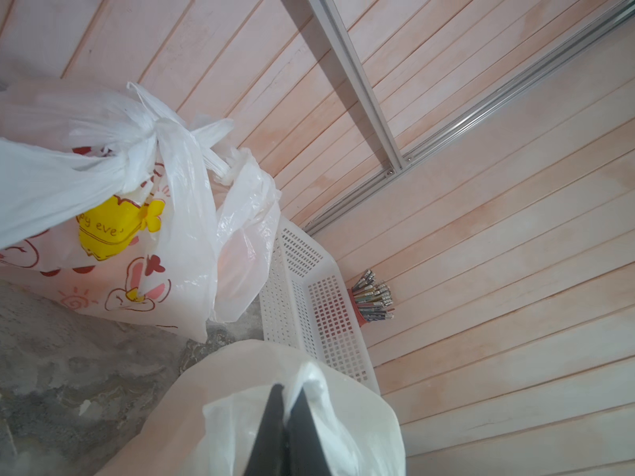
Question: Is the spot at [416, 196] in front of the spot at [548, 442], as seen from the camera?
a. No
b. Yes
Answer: a.

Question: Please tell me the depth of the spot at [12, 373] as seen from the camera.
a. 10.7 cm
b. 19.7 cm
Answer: b.

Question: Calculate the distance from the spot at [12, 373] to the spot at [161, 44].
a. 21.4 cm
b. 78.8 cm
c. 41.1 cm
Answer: c.

